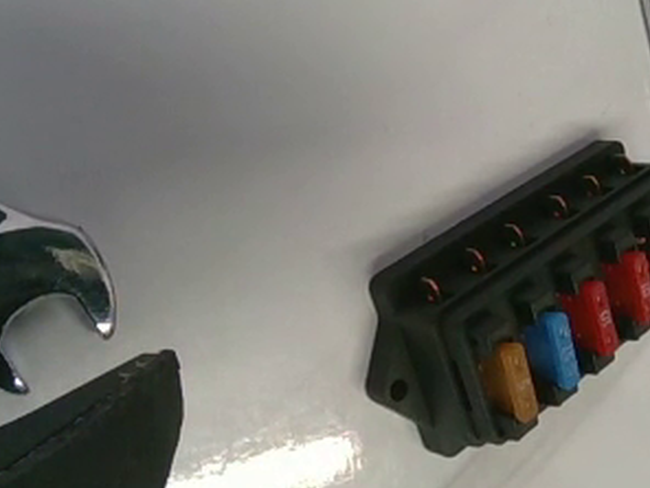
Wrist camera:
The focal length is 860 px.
Question: how far is it the spot at pixel (71, 346) to the spot at pixel (385, 295)
a) 1.4 inches
b) 0.7 inches
c) 5.7 inches
d) 2.8 inches
Answer: d

Question: what depth is the spot at pixel (589, 93) at
a) 13.7 inches
b) 6.9 inches
c) 19.3 inches
d) 9.7 inches
Answer: d

Question: I need to know: is the spot at pixel (550, 297) nearer the camera than the spot at pixel (71, 346) is?
a) No
b) Yes
Answer: a

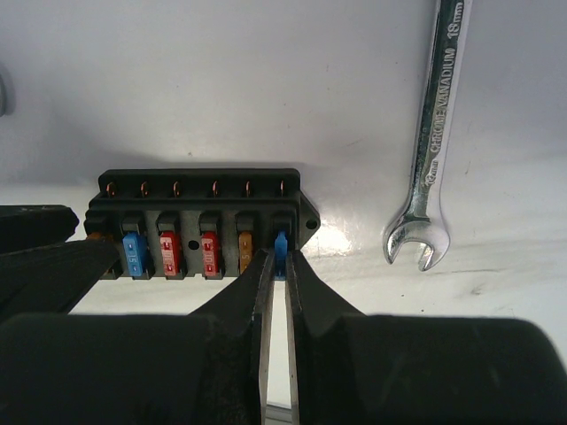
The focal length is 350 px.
Question: how far is it the spot at pixel (293, 219) to the spot at pixel (374, 304)
a) 3.5 inches
b) 5.4 inches
Answer: a

Question: what depth is the spot at pixel (124, 201) at
a) 5.9 inches
b) 3.9 inches
Answer: a

Question: I need to know: is the spot at pixel (107, 178) nearer the camera than the spot at pixel (374, 304) is?
a) No
b) Yes
Answer: b

